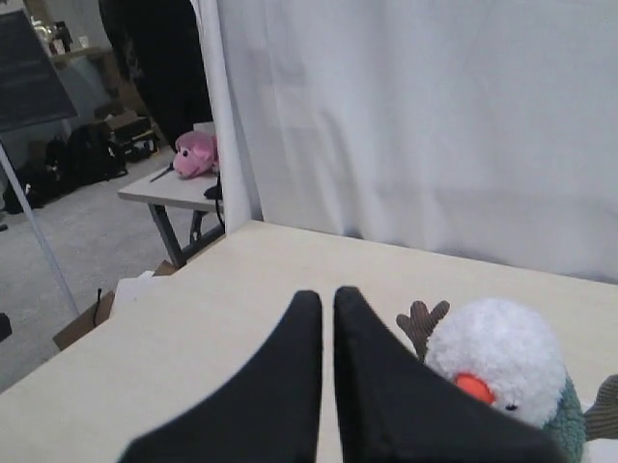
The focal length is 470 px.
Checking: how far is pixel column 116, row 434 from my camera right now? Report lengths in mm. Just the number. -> 590
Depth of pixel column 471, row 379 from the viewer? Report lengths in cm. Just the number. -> 36.4
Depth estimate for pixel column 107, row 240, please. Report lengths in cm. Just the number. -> 319.9
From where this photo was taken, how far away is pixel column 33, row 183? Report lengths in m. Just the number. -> 4.251
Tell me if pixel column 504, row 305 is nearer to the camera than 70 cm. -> yes
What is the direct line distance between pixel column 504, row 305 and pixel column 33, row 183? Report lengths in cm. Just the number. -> 466.0
